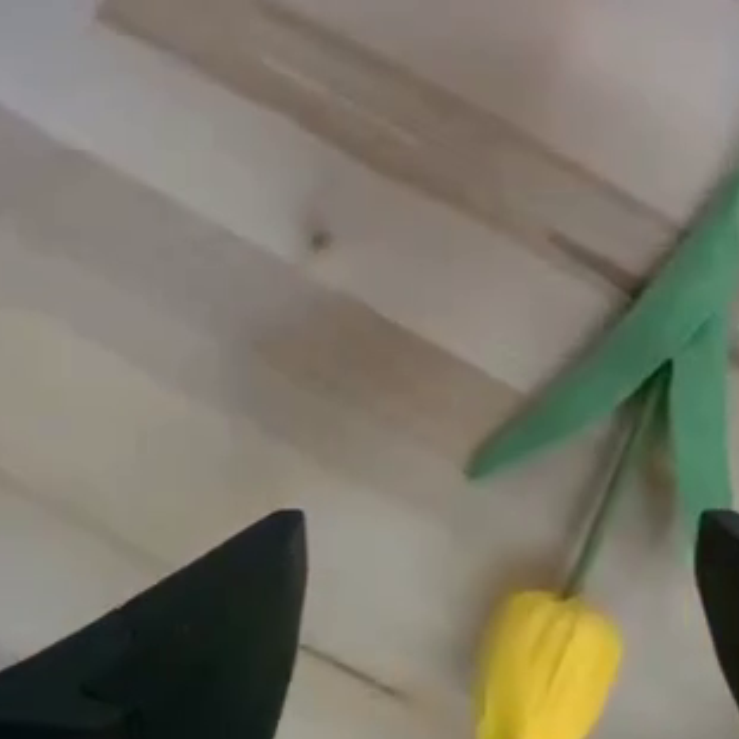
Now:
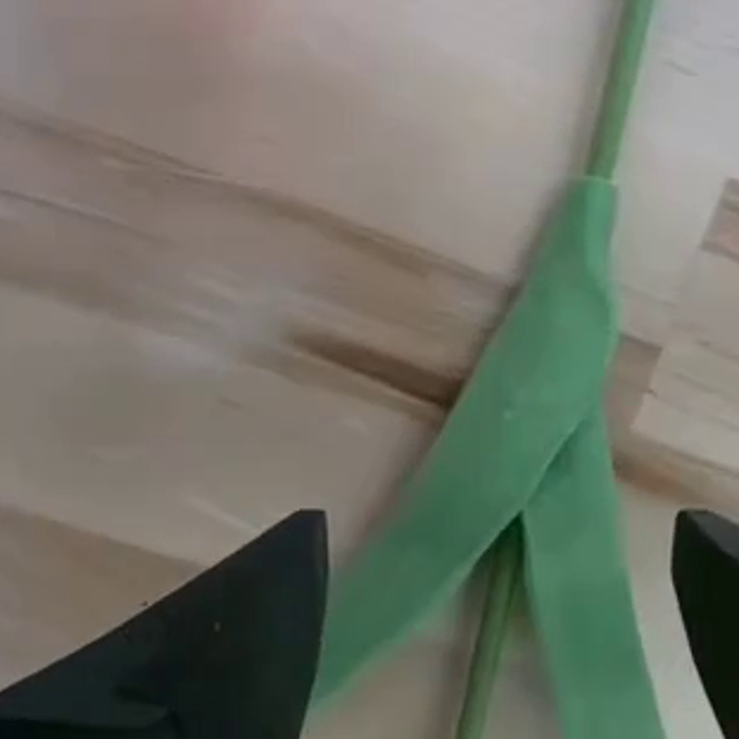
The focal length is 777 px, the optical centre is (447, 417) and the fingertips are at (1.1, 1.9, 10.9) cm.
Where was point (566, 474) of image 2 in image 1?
[701, 341]
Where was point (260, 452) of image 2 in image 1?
[520, 303]
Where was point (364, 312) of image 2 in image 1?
[595, 230]
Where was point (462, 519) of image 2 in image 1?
[634, 358]
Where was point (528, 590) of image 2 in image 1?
[667, 411]
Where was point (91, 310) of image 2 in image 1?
[442, 202]
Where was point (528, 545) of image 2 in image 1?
[672, 381]
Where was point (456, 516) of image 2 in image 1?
[631, 356]
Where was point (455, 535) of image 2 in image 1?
[628, 367]
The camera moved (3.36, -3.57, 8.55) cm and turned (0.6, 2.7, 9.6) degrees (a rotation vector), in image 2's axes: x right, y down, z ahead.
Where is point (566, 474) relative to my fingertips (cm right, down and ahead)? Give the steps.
Match in image 1: (701, 341)
Lens distortion: small
Corrected for the turn = (701, 341) rotated by (-0.6, -2.7, -9.6) degrees = (646, 313)
Shift in y = 313 - 474 = -161 px
Pixels from centre = 313 - 417 = -104 px
Depth = (focal length * move down - pixels from centre * move ahead) / shift = (777 * (-3.57) - (-104) * 8.55) / (-161) = (-2773.89 - (-889.2)) / (-161) = -1884.69 / (-161) = 11.7 cm
Right of the camera = (x - centre x) * depth / focal length = (566 - 447) * 11.7 / 777 = 1.8 cm
Down from the camera = (y - centre y) * depth / focal length = (474 - 417) * 11.7 / 777 = 0.9 cm
From the fingertips = (right, down, depth) - fingertips = (1.8, 0.9, 11.7) - (1.1, 1.9, 10.9) = (0.7, -1.0, 0.8) cm
If I closed now, would that point be between the fingertips? maybe
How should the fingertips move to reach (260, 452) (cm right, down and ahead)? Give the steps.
Match in image 1: (520, 303)
Lens distortion: small
Corrected for the turn = (520, 303) rotated by (-0.6, -2.7, -9.6) degrees = (464, 304)
Shift in x = 464 - 260 = 204 px
Pixels from centre = 464 - 447 = 17 px
Depth = (focal length * move right - pixels from centre * move ahead) / shift = (777 * 3.36 - 17 * 8.55) / 204 = (2610.72 - 145.35) / 204 = 2465.37 / 204 = 12.1 cm
Right of the camera = (x - centre x) * depth / focal length = (260 - 447) * 12.1 / 777 = -2.9 cm
Down from the camera = (y - centre y) * depth / focal length = (452 - 417) * 12.1 / 777 = 0.5 cm
From the fingertips = (right, down, depth) - fingertips = (-2.9, 0.5, 12.1) - (1.1, 1.9, 10.9) = (-4.0, -1.4, 1.2) cm
If I closed now, would that point be between the fingertips? no
